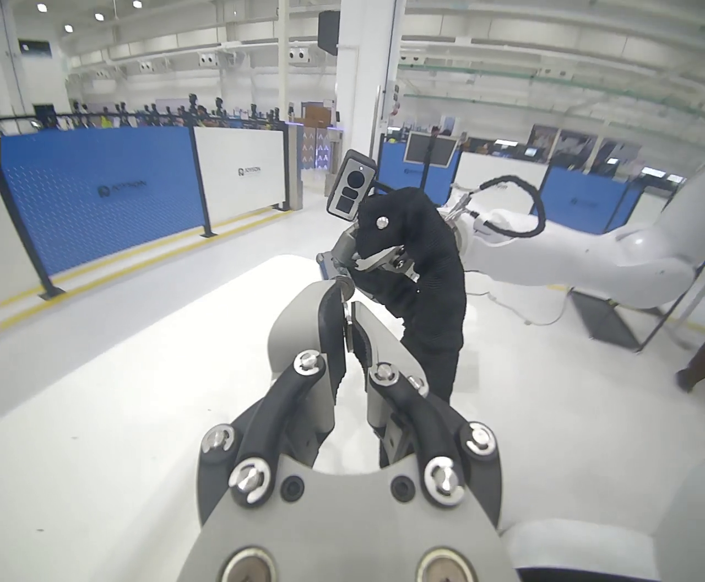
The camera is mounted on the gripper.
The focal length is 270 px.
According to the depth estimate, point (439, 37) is 3.82 metres from the camera.
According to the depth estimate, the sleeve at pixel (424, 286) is 0.17 metres from the camera.
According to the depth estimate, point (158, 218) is 2.36 metres from the camera.
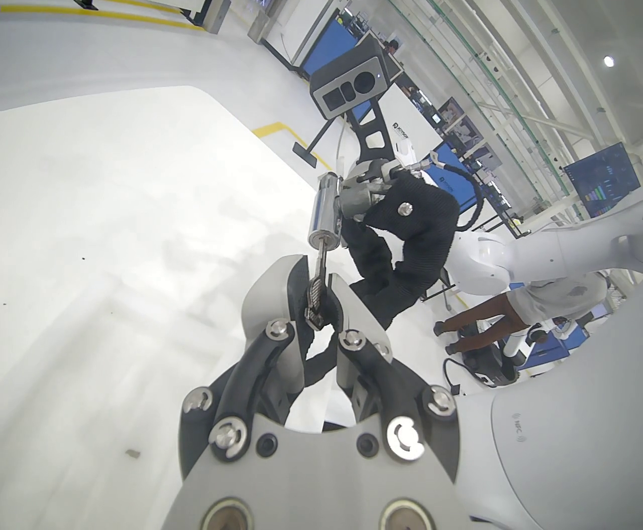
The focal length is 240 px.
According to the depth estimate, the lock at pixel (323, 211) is 0.15 metres from the camera.
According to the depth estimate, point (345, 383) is 0.09 metres from the camera.
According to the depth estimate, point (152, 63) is 1.72 metres from the camera.
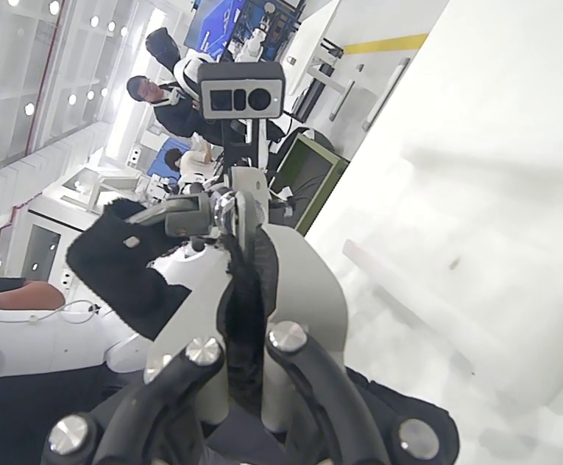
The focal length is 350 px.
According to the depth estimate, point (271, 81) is 0.27 metres from the camera.
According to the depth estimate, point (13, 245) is 5.08 metres from the camera.
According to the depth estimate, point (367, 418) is 0.07 metres from the camera.
